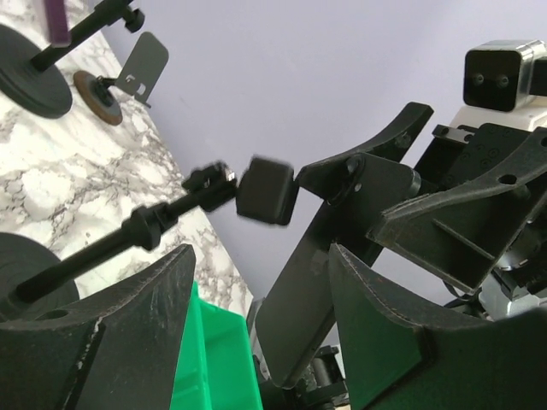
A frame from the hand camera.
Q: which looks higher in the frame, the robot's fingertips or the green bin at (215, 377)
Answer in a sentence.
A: The robot's fingertips are higher in the frame.
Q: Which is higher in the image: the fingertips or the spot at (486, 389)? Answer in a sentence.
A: In the image, the fingertips appear higher than the spot at (486, 389).
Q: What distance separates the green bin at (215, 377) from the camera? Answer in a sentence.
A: The green bin at (215, 377) sits about 0.405 m away.
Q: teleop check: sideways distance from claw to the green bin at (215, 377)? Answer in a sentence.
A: My estimate is 0.067 m to the left.
